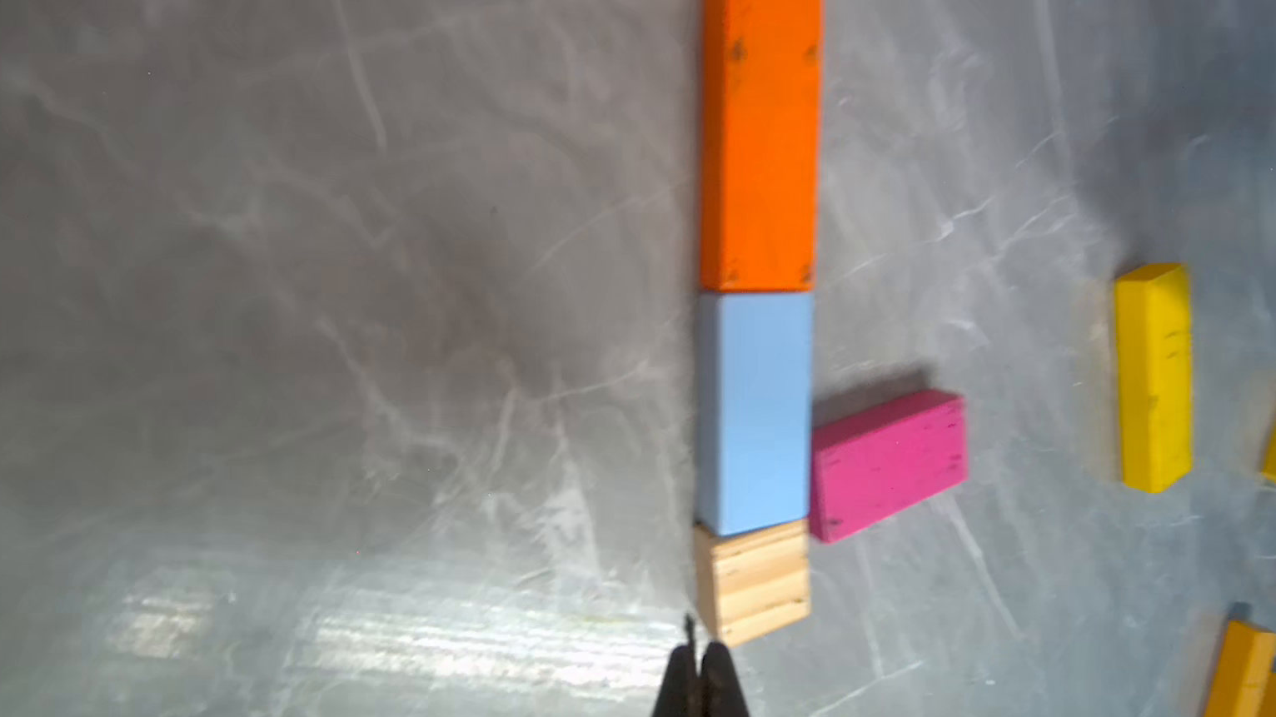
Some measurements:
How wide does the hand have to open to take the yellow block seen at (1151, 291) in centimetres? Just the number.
3.2
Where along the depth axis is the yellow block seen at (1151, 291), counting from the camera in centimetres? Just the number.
22.6
